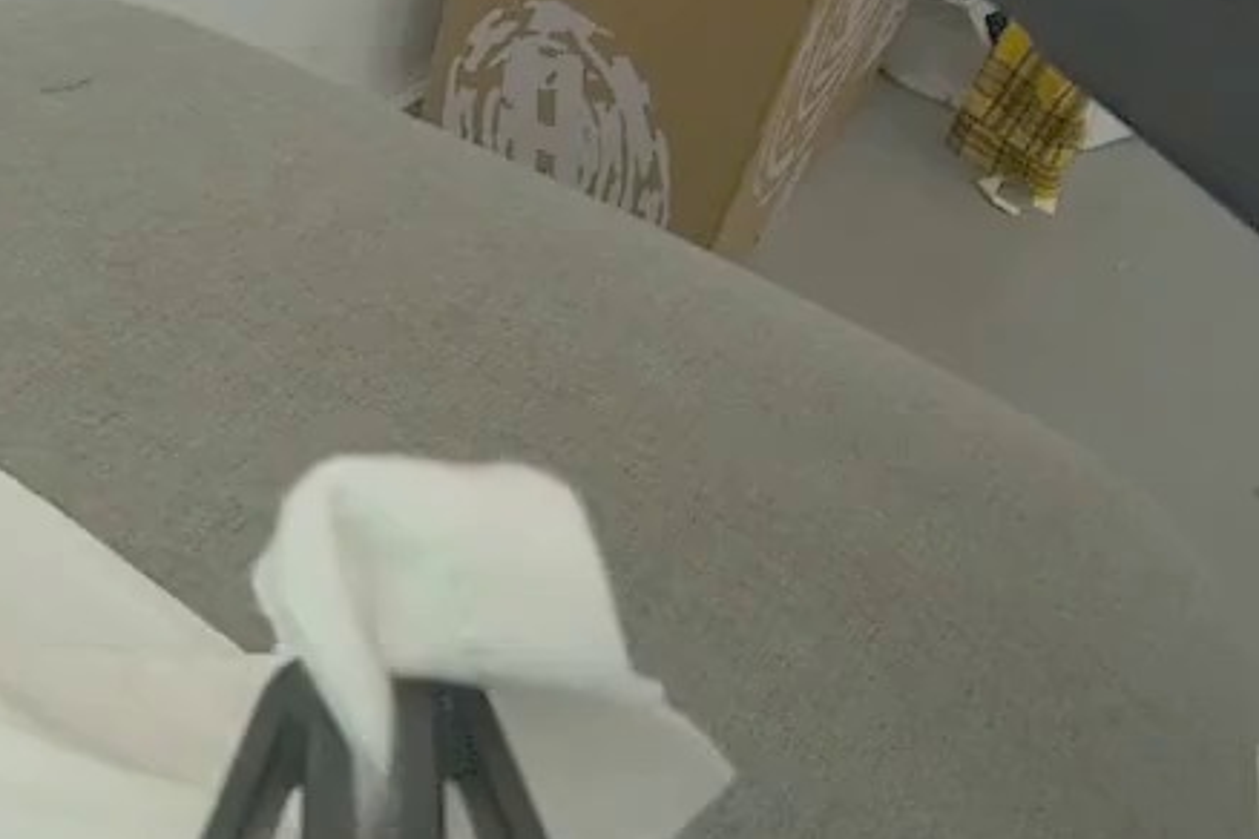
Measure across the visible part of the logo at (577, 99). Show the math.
Actual span ≈ 17.3 cm
Opposite edges: (463, 47), (665, 140)
Span in pixels = √((665 − 463)² + (140 − 47)²) = 222 px
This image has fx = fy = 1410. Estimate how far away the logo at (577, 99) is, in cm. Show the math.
Distance = focal length × actual span / span in pixels = 1410 × 17.3 / 222 = 109.9 cm
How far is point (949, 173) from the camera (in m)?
1.30
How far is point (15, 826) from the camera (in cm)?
24.6
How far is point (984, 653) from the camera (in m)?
0.35
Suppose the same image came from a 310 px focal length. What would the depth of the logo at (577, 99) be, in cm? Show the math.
Distance = focal length × actual span / span in pixels = 310 × 17.3 / 222 = 24.2 cm
